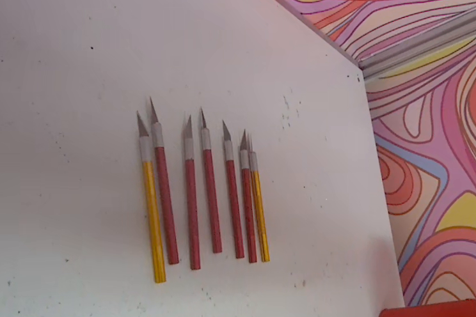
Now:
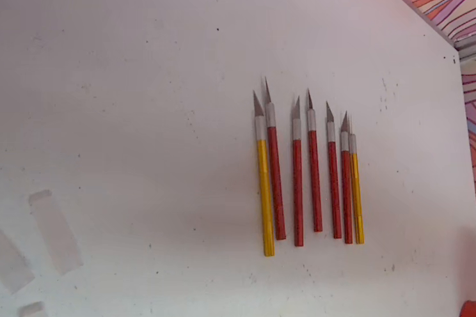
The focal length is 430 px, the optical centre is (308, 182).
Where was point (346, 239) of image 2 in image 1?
[250, 258]
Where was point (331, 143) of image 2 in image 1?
[229, 162]
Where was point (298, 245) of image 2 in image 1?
[195, 268]
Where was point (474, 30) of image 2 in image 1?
[375, 50]
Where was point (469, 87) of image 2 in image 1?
[374, 104]
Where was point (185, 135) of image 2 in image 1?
[54, 159]
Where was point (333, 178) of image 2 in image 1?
[233, 197]
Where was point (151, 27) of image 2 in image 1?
[8, 45]
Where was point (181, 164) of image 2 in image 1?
[49, 191]
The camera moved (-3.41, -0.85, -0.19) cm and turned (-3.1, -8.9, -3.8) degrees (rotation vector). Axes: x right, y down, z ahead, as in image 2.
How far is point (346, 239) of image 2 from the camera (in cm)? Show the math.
Match in image 1: (250, 258)
Lens distortion: small, but non-square pixels can throw off triangulation
Estimated depth: about 44.5 cm
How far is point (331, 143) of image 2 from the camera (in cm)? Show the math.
Match in image 1: (229, 162)
Lens distortion: small
Without the rotation = (229, 162) rotated by (3.1, 8.9, 3.8) degrees = (299, 136)
Shift in x = 299 - 331 = -32 px
Pixels from centre = 299 - 308 = -9 px
Depth = (focal length * move right - pixels from centre * move ahead) / shift = (430 * (-3.41) - (-9) * (-0.19)) / (-32) = (-1466.3 - 1.71) / (-32) = -1468.01 / (-32) = 45.9 cm
